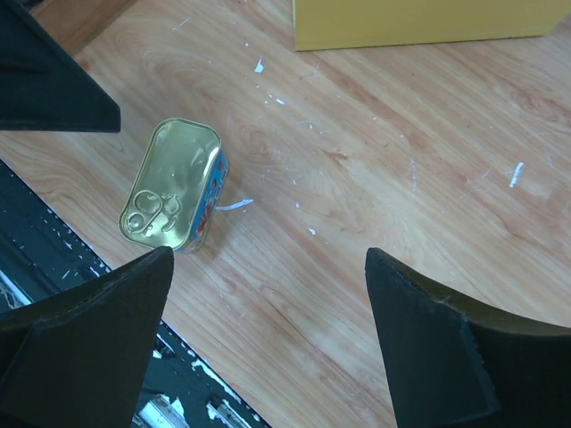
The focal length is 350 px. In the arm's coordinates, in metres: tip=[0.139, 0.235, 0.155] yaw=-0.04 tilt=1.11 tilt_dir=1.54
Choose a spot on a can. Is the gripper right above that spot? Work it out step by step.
Can: pixel (183, 171)
Where the gripper would land: (280, 276)
Gap right in the picture ~ -0.070 m
Gap up in the picture ~ 0.075 m
Picture right, in the arm's axes = (cos(yaw), sin(yaw)) = (cos(-0.04), sin(-0.04)) = (0.999, -0.040)
Picture up, in the arm's axes = (-sin(yaw), cos(yaw)) = (0.040, 0.999)
Move = gap right * picture right + gap up * picture up = -0.070 * (0.999, -0.040) + 0.075 * (0.040, 0.999) = (-0.067, 0.078) m
New position = tip + move = (0.139, 0.235) + (-0.067, 0.078) = (0.072, 0.313) m
Distance to move = sqrt((-0.067)**2 + 0.078**2) = 0.103 m
Lined up (within 0.02 m)? 0.103 >= 0.02, so no
